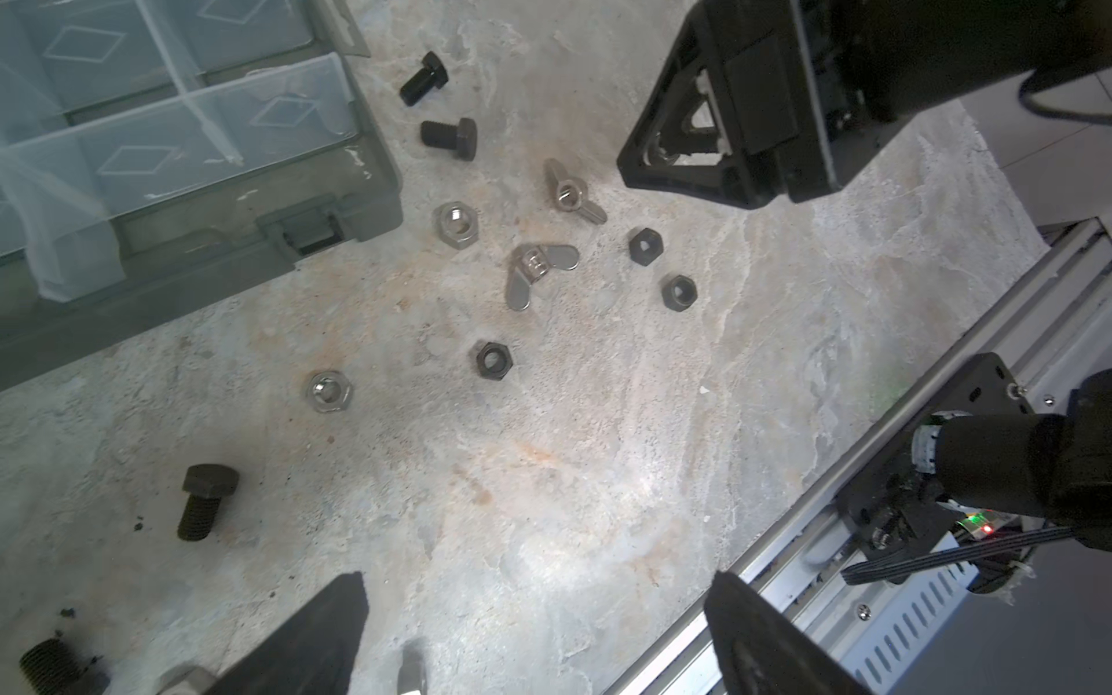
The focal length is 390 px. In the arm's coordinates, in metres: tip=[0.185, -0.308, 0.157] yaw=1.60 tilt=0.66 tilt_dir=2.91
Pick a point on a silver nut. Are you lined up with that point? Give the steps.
Silver nut: pixel (330, 387)
Spot straight below the gripper: (485, 499)
Offset right in the picture ≈ -0.093 m
Offset up in the picture ≈ 0.064 m
Picture right, in the arm's axes = (cos(yaw), sin(yaw)) = (cos(1.60), sin(1.60)) = (-0.029, 1.000)
Picture up, in the arm's axes = (-sin(yaw), cos(yaw)) = (-1.000, -0.029)
Move = offset right × picture right + offset up × picture up = -0.093 × (-0.029, 1.000) + 0.064 × (-1.000, -0.029) = (-0.061, -0.095) m
Goal = tip + move = (0.185, -0.308) + (-0.061, -0.095) = (0.124, -0.403) m
Distance to move = √((-0.061)² + (-0.095)²) = 0.113 m
Lined up (within 0.02 m)? 0.113 ≥ 0.02, so no
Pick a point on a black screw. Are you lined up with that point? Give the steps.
Black screw: pixel (210, 483)
Spot straight below the gripper: (485, 499)
Offset right in the picture ≈ -0.141 m
Offset up in the picture ≈ 0.015 m
Picture right, in the arm's axes = (cos(yaw), sin(yaw)) = (cos(1.60), sin(1.60)) = (-0.029, 1.000)
Picture up, in the arm's axes = (-sin(yaw), cos(yaw)) = (-1.000, -0.029)
Move = offset right × picture right + offset up × picture up = -0.141 × (-0.029, 1.000) + 0.015 × (-1.000, -0.029) = (-0.011, -0.141) m
Goal = tip + move = (0.185, -0.308) + (-0.011, -0.141) = (0.174, -0.449) m
Distance to move = √((-0.011)² + (-0.141)²) = 0.141 m
Lined up (within 0.02 m)? 0.141 ≥ 0.02, so no
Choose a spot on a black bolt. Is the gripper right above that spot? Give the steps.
Black bolt: pixel (430, 78)
Spot straight below the gripper: (485, 499)
Offset right in the picture ≈ -0.043 m
Offset up in the picture ≈ 0.254 m
Picture right, in the arm's axes = (cos(yaw), sin(yaw)) = (cos(1.60), sin(1.60)) = (-0.029, 1.000)
Picture up, in the arm's axes = (-sin(yaw), cos(yaw)) = (-1.000, -0.029)
Move = offset right × picture right + offset up × picture up = -0.043 × (-0.029, 1.000) + 0.254 × (-1.000, -0.029) = (-0.253, -0.050) m
Goal = tip + move = (0.185, -0.308) + (-0.253, -0.050) = (-0.068, -0.358) m
Distance to move = √((-0.253)² + (-0.050)²) = 0.258 m
Lined up (within 0.02 m)? 0.258 ≥ 0.02, so no
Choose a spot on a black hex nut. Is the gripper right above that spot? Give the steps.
Black hex nut: pixel (646, 244)
Spot straight below the gripper: (485, 499)
Offset right in the picture ≈ 0.112 m
Offset up in the picture ≈ 0.164 m
Picture right, in the arm's axes = (cos(yaw), sin(yaw)) = (cos(1.60), sin(1.60)) = (-0.029, 1.000)
Picture up, in the arm's axes = (-sin(yaw), cos(yaw)) = (-1.000, -0.029)
Move = offset right × picture right + offset up × picture up = 0.112 × (-0.029, 1.000) + 0.164 × (-1.000, -0.029) = (-0.167, 0.107) m
Goal = tip + move = (0.185, -0.308) + (-0.167, 0.107) = (0.018, -0.201) m
Distance to move = √((-0.167)² + 0.107²) = 0.198 m
Lined up (within 0.02 m)? 0.198 ≥ 0.02, so no
